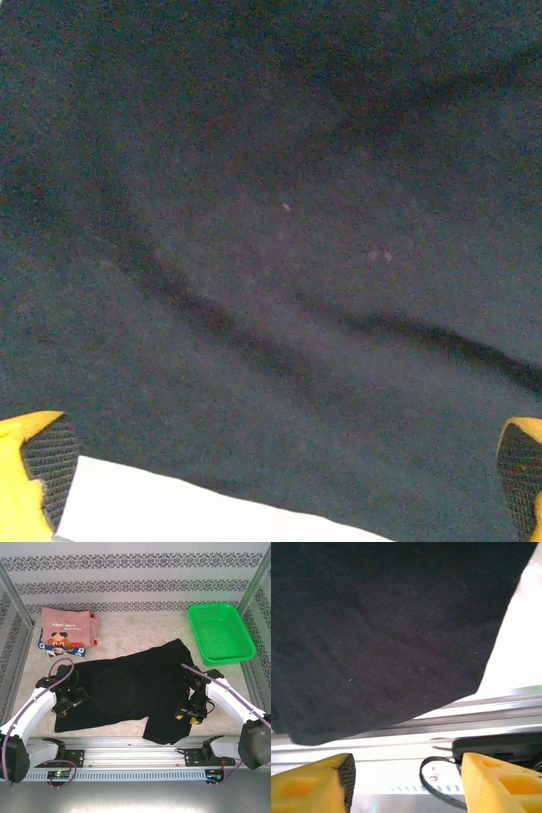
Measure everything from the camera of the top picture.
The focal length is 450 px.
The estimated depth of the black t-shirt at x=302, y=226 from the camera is 151 millimeters.
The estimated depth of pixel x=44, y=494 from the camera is 85 millimeters.
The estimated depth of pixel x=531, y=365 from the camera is 180 millimeters.
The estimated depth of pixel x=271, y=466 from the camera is 184 millimeters.
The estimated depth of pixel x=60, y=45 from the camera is 124 millimeters.
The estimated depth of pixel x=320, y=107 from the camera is 135 millimeters.
